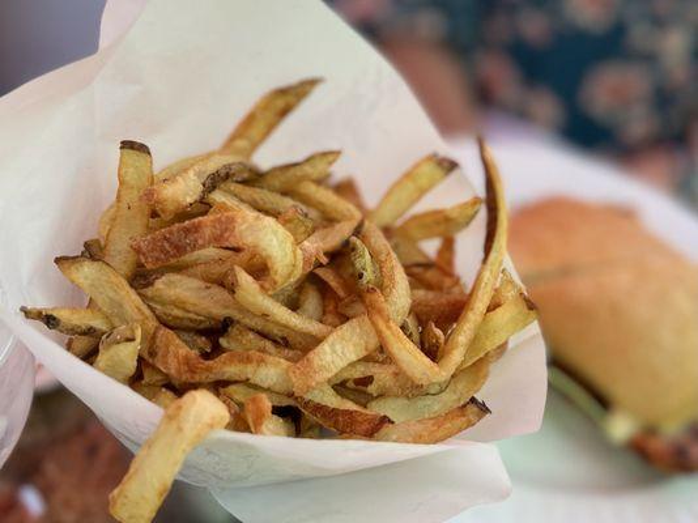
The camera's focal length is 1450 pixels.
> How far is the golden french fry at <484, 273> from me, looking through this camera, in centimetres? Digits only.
53.6
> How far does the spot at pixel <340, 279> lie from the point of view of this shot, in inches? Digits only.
21.3
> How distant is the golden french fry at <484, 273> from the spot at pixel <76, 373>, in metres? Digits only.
0.152
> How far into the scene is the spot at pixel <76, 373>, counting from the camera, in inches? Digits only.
19.4
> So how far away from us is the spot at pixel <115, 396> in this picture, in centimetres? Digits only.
49.0
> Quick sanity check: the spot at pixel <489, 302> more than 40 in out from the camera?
no
